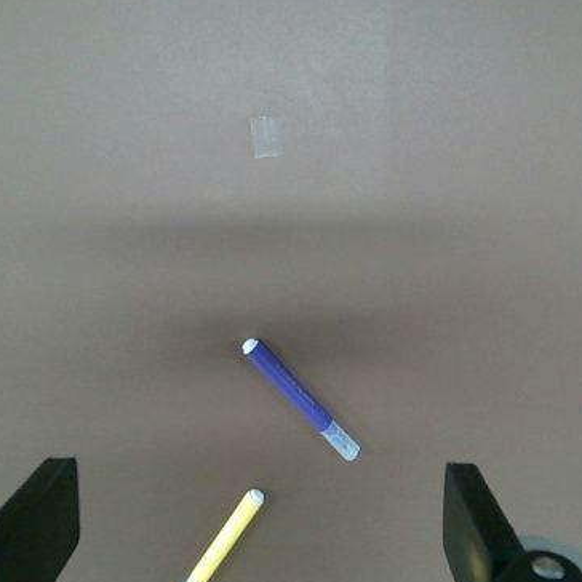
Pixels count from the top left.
sideways move needed to align with the purple pen at (253, 347)?
left by 29 mm

how far ahead of the gripper tips is the purple pen at (253, 347) along its axis
330 mm

